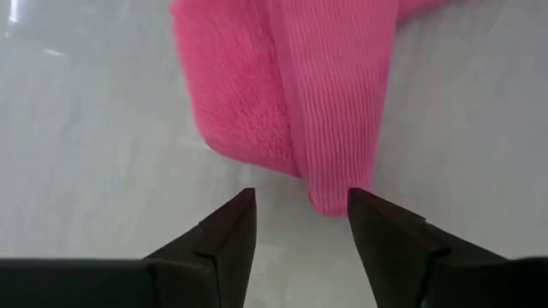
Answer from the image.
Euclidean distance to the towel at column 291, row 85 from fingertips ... 56 millimetres
